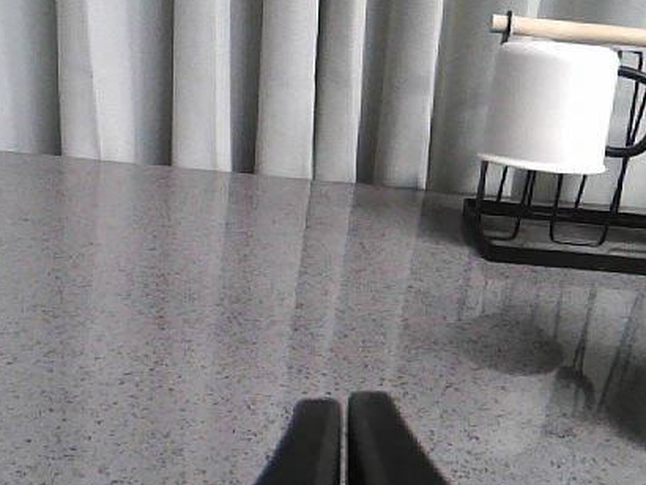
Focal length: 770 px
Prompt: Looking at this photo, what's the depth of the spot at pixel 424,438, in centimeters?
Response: 35.4 cm.

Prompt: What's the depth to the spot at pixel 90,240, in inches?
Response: 22.2 in.

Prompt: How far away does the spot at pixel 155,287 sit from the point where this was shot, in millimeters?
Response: 492 mm.

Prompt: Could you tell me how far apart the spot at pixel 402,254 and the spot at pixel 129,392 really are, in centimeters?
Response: 27.7 cm.

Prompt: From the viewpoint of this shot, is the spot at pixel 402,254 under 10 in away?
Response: No.

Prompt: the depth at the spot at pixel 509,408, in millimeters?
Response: 384 mm.

